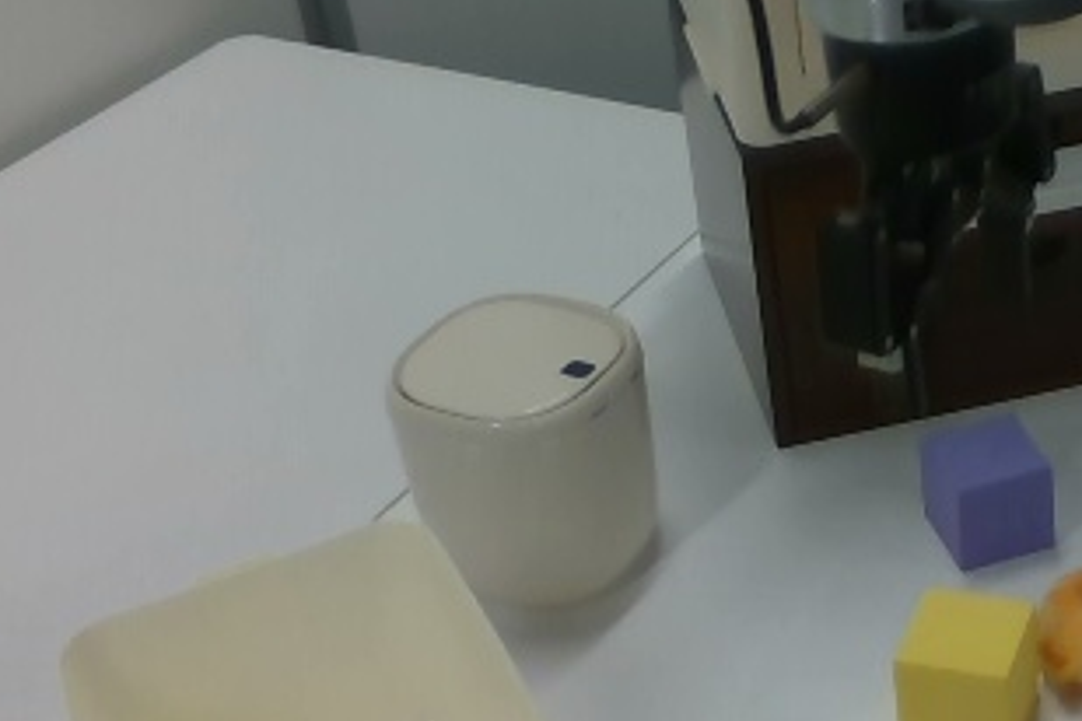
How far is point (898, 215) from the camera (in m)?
0.828
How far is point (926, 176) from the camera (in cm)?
83.3
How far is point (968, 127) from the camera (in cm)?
81.1
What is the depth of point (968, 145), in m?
0.815
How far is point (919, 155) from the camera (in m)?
0.815
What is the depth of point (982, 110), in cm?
81.0
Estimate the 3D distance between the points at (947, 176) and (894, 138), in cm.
4.2
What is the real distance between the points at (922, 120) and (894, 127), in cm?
1.2
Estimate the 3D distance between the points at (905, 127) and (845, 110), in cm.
2.8
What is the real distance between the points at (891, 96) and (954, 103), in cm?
2.4
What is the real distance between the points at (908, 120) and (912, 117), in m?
0.002
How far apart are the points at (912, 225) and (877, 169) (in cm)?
2.7
